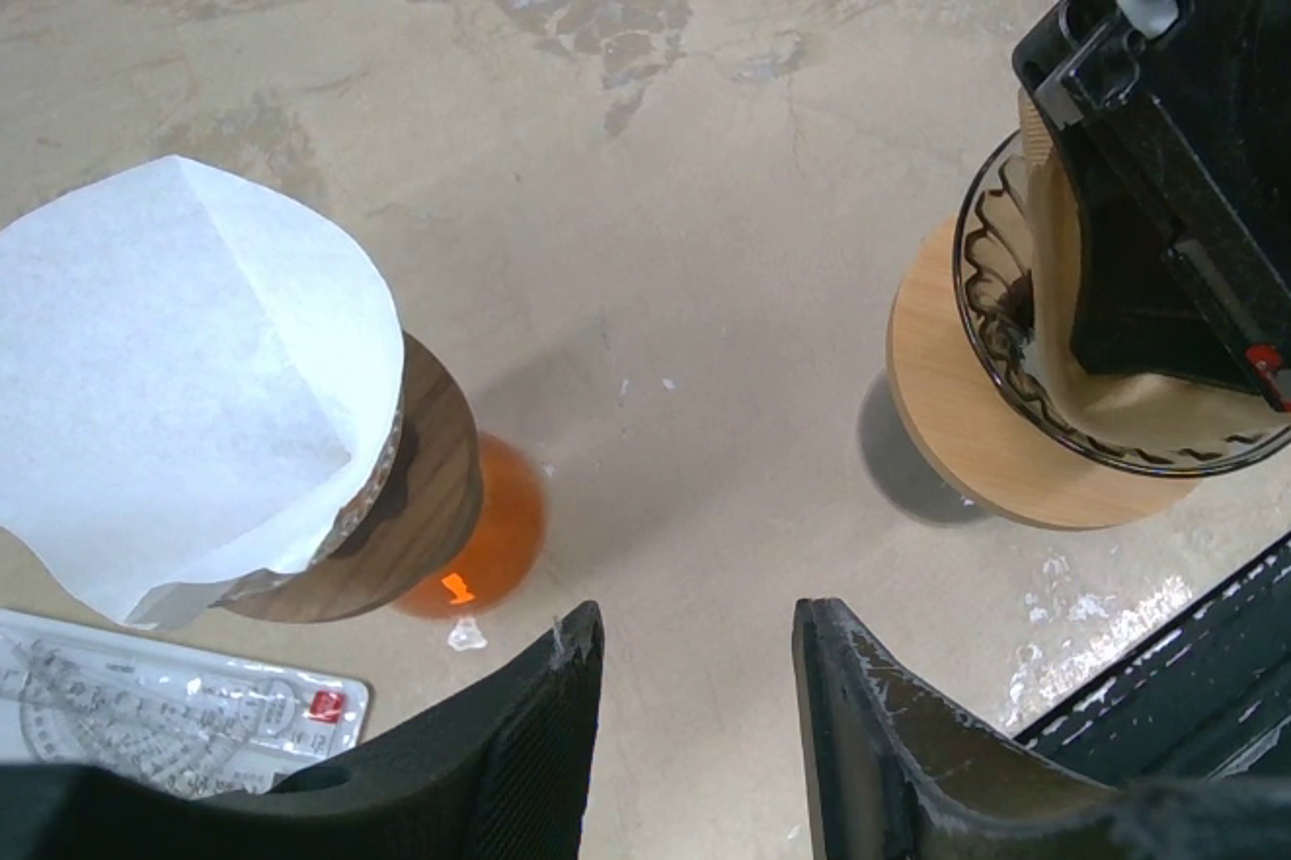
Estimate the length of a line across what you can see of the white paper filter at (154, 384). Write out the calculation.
Actual size ≈ 9.2 cm
Edge pixels: (36, 555), (284, 197)
Size in pixels = √((284 - 36)² + (555 - 197)²) = 436 px
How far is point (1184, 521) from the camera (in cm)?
41.3
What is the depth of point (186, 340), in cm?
21.4
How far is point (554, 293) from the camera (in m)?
0.42
